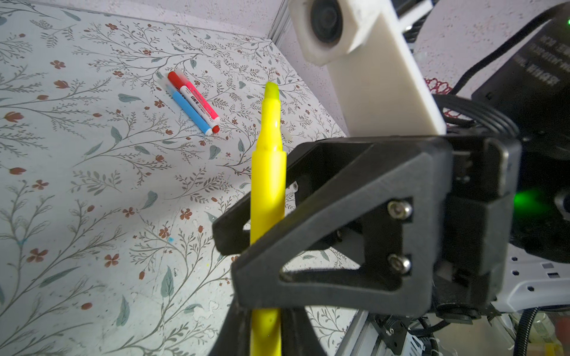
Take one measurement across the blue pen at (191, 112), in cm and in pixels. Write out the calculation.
Real span ≈ 16.0 cm
Opposite edges: (156, 74), (211, 134)
Apparent span = sqrt((211 - 156)^2 + (134 - 74)^2) = 81 px
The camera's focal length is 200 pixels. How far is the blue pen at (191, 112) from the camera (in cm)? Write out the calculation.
Distance from the camera = focal length * real span / apparent span = 200 * 16.0 / 81 = 39.5 cm
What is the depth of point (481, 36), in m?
0.43
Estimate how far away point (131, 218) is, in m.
0.25
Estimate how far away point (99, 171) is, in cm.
26.3
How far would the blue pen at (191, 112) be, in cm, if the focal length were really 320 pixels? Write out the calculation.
Distance from the camera = focal length * real span / apparent span = 320 * 16.0 / 81 = 63.2 cm
